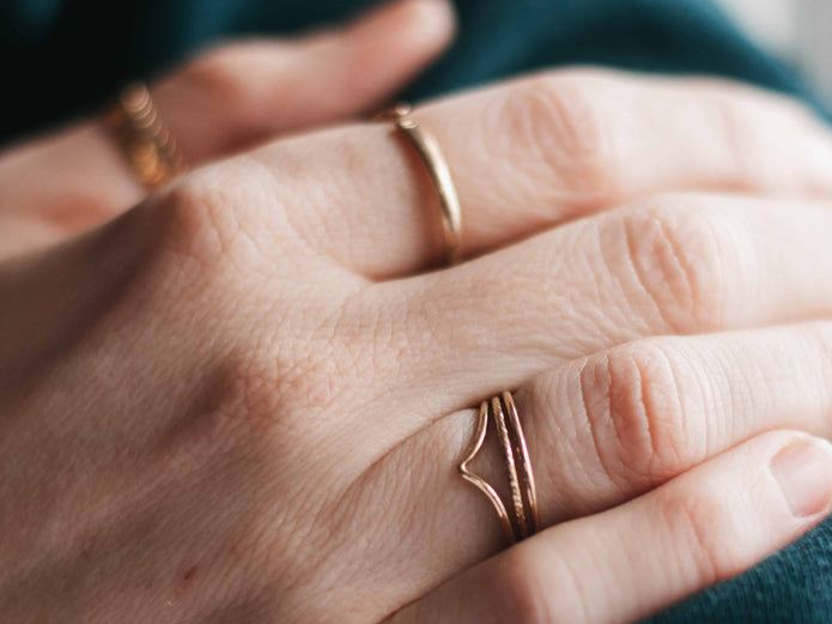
Looking through the camera, pixel column 620, row 434 is about 16cm away.
Going straight from pixel column 697, row 298 to the gold ring near column 435, row 175 covers 3cm.
Between pixel column 569, row 374 and pixel column 246, row 401, the distance is 3cm.
From the lens, the gold ring near column 435, row 175 is about 17cm away.
The distance from the camera to pixel column 569, row 374 comes out to 16cm.
